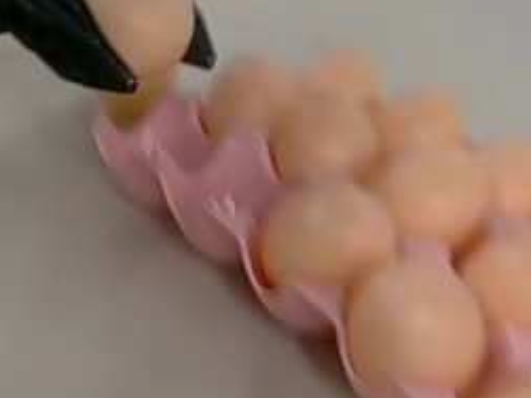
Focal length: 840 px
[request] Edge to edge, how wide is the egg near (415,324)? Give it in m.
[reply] 0.04 m, roughly.
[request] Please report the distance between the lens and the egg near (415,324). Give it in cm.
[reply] Roughly 24 cm from the viewpoint.
